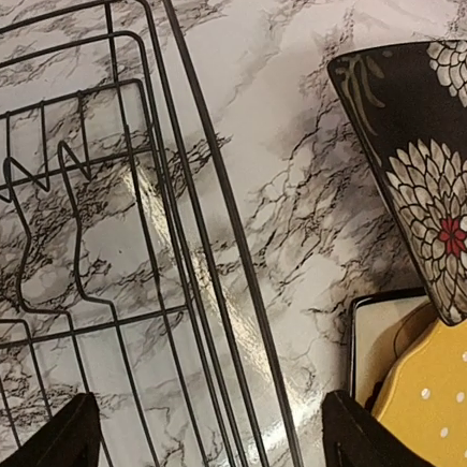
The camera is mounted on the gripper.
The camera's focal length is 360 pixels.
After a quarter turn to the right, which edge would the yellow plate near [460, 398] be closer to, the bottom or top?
Bottom

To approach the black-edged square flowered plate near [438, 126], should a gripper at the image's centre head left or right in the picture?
Right

